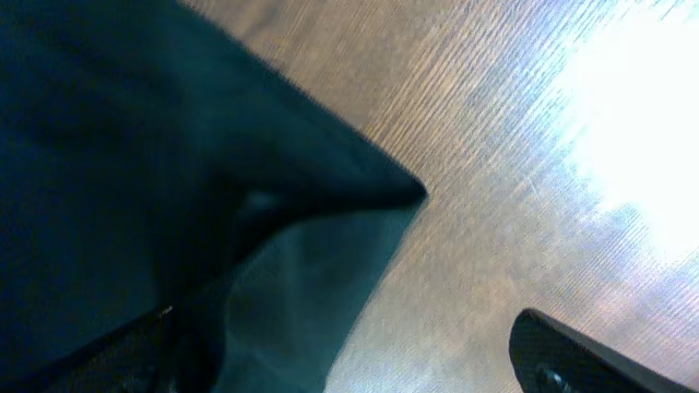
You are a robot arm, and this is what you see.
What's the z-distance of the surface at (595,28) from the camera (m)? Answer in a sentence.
Measured from the camera, the surface at (595,28) is 0.15 m away.

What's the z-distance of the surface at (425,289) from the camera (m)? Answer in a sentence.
Measured from the camera, the surface at (425,289) is 0.20 m away.

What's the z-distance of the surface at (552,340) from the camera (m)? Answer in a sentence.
Measured from the camera, the surface at (552,340) is 0.08 m away.

